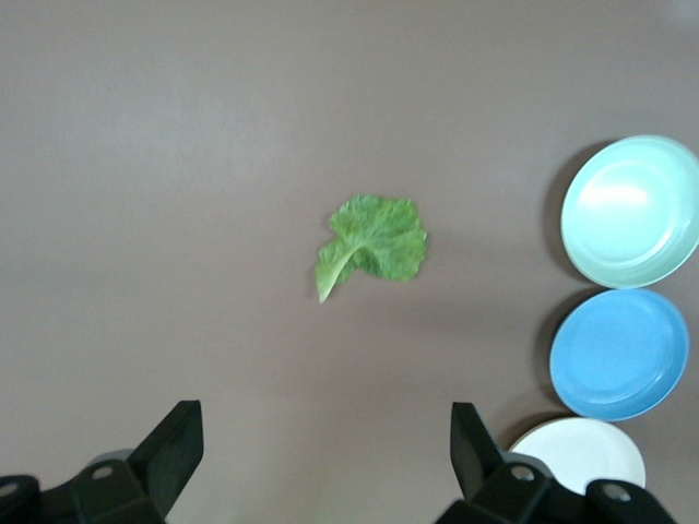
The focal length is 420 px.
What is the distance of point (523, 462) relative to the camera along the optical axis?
0.117 meters

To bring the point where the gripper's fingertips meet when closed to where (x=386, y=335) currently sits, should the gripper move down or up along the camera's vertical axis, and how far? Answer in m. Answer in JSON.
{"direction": "down", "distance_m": 0.035}

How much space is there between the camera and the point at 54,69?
515 mm

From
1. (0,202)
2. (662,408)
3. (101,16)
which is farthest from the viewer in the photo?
(662,408)

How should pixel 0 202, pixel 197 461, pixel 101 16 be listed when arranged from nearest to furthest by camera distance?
1. pixel 197 461
2. pixel 101 16
3. pixel 0 202

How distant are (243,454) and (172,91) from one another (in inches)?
20.20

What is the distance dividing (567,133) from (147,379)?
66.7cm

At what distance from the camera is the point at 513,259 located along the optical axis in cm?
58.6

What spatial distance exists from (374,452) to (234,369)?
243mm

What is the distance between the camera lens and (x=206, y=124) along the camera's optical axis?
21.08 inches

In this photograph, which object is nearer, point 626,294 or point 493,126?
point 493,126

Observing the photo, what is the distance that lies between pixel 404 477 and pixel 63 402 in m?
0.511

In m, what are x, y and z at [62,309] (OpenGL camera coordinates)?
(-0.396, -0.058, -0.573)

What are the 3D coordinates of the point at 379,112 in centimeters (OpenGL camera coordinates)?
(3.4, 19.7, -54.2)

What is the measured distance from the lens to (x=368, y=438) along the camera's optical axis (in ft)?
2.065

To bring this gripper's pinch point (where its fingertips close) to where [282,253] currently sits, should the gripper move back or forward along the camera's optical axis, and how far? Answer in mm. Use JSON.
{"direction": "forward", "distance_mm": 407}

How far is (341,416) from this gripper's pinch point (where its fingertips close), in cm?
48.3

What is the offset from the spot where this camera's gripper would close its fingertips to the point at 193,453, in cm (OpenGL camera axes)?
(-4.4, -0.2, 2.0)

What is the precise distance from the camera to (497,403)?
62.7cm

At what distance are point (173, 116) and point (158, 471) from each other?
20.15 inches

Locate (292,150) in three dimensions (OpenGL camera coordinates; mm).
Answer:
(-79, 151, -546)

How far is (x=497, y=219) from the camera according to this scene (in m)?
0.575

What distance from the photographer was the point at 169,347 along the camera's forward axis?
59.0 centimetres

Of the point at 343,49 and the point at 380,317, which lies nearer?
the point at 343,49

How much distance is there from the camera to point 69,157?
536 mm

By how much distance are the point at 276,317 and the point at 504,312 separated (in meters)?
0.320

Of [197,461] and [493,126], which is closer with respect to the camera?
[197,461]
